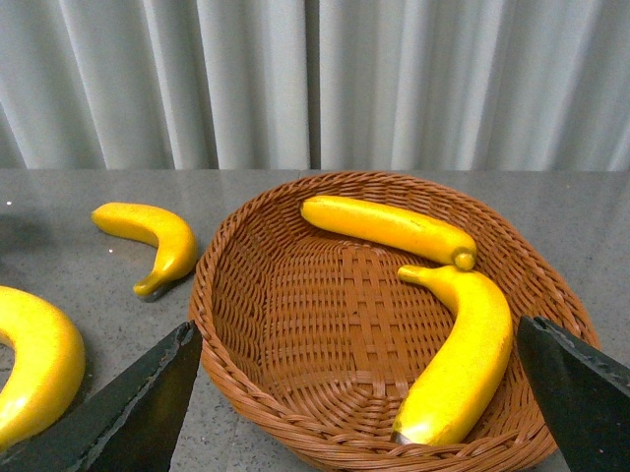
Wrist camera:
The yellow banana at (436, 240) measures 4 cm across.
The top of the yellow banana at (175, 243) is 4 cm above the work surface.
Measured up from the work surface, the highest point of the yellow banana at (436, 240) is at 6 cm.
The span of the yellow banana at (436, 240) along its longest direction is 18 cm.
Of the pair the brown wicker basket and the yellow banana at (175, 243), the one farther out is the yellow banana.
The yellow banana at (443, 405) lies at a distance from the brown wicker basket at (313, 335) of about 12 cm.
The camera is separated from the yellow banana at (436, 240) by 35 cm.
